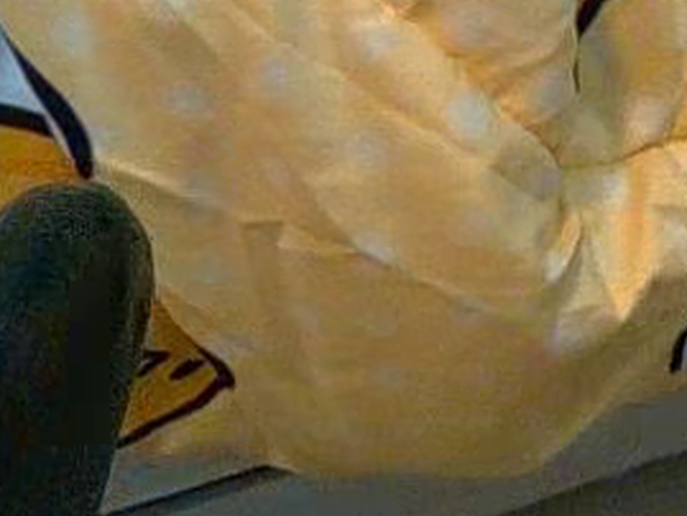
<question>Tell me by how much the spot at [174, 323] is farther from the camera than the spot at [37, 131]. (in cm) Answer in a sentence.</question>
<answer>The gap is 4.6 cm.</answer>
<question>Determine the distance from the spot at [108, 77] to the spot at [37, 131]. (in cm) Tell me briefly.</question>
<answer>2.9 cm or so.</answer>
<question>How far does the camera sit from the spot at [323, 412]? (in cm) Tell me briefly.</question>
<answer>About 34.2 cm from the camera.</answer>
